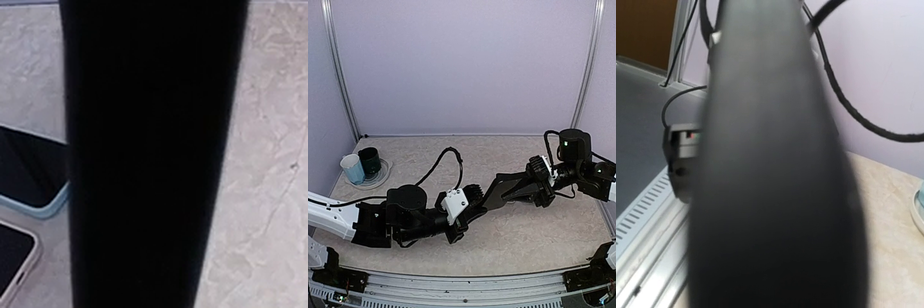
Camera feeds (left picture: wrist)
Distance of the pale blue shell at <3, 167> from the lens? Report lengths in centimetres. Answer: It's about 47.0 centimetres away.
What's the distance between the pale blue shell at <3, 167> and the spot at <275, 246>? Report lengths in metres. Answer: Just about 0.248 metres.
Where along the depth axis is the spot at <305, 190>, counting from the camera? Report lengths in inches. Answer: About 15.6 inches.
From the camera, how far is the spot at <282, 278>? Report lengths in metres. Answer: Roughly 0.349 metres from the viewpoint.
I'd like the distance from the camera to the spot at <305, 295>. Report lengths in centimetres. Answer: Somewhere near 33.6 centimetres.
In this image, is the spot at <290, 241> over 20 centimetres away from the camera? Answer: Yes
